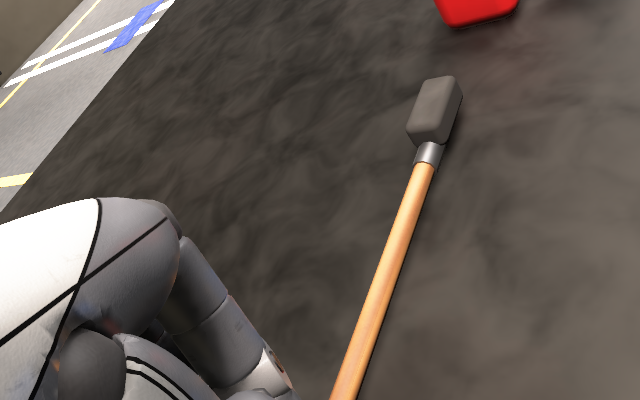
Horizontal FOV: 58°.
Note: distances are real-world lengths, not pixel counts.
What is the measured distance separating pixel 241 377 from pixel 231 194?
0.455 metres

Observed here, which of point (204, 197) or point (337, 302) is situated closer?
point (337, 302)

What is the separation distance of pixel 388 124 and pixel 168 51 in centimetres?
63.1

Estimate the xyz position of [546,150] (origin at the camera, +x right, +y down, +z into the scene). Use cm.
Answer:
(15.9, -3.5, 40.4)

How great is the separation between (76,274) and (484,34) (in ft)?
1.688

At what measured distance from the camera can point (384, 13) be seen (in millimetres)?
673

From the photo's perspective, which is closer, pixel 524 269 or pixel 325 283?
pixel 524 269

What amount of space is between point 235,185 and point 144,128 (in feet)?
1.017

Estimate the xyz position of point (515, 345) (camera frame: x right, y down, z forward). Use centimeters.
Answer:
(11.0, 8.2, 32.3)

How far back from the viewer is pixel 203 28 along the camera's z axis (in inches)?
39.47

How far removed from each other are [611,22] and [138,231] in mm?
457

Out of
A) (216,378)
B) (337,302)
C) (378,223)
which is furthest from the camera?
(378,223)

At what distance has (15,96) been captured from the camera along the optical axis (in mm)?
5665

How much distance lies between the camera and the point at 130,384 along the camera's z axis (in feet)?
0.265

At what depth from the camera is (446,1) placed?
0.531 meters

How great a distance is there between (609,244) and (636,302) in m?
0.041

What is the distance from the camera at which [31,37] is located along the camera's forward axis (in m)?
6.711

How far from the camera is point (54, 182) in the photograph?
0.898m

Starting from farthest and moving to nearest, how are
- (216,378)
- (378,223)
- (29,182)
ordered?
(29,182)
(378,223)
(216,378)

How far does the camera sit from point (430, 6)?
2.051 ft

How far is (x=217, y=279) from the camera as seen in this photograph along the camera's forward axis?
0.481ft

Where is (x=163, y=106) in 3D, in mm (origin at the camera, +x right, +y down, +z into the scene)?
(-234, -140, 860)

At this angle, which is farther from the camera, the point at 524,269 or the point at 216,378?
the point at 524,269
